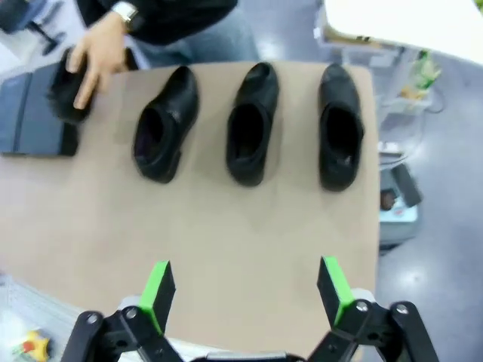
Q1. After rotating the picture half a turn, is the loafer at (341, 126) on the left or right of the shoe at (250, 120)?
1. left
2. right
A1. 1.

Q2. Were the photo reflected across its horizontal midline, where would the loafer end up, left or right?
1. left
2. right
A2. 2.

